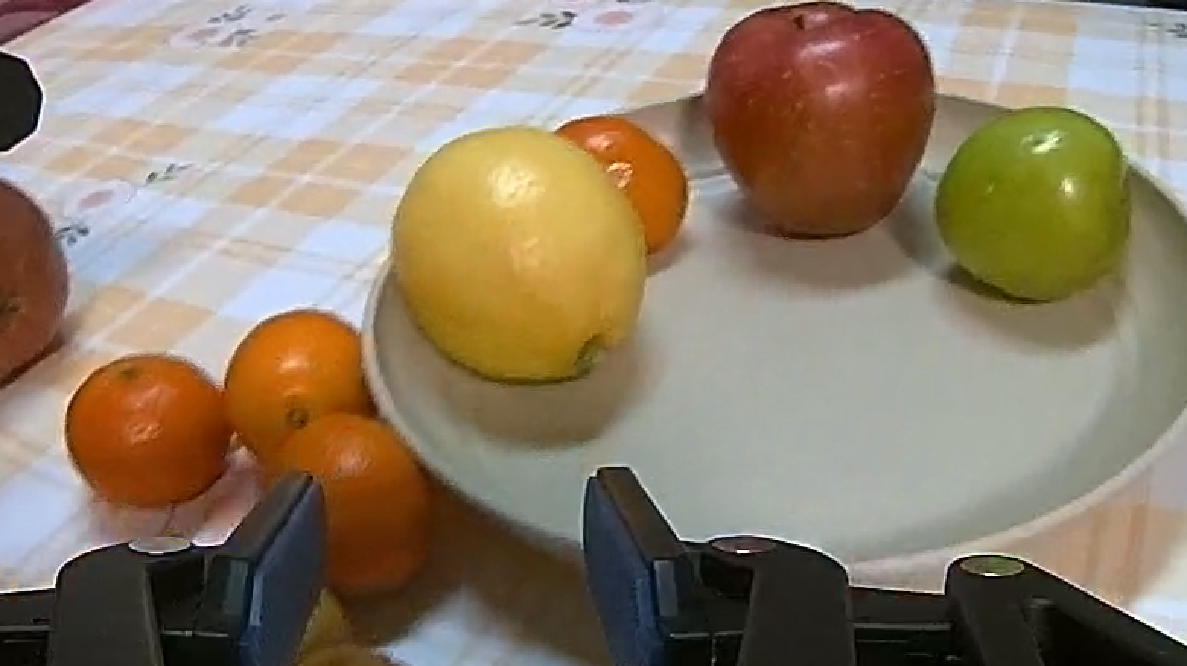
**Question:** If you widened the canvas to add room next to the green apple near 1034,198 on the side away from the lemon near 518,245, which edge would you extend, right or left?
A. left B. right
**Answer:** B

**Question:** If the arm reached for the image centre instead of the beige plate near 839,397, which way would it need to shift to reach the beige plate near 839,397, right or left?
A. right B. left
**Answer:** A

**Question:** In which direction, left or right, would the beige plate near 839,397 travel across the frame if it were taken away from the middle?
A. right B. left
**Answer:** A

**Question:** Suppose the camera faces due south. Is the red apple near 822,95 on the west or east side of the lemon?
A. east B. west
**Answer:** B

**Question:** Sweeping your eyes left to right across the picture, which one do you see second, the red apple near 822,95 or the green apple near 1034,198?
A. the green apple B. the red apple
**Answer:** A

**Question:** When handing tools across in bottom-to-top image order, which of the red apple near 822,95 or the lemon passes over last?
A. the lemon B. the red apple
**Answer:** B

